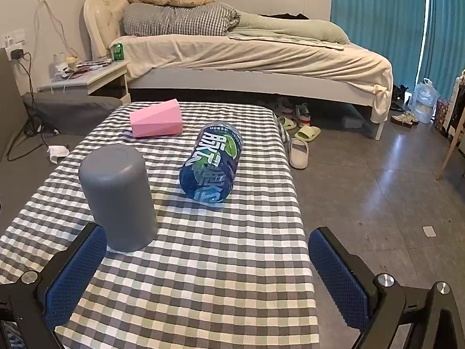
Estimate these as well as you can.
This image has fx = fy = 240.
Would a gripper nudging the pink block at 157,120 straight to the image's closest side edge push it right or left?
Left.
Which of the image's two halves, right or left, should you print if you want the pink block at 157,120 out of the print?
Right.
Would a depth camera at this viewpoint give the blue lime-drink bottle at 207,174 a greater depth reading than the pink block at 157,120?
No.
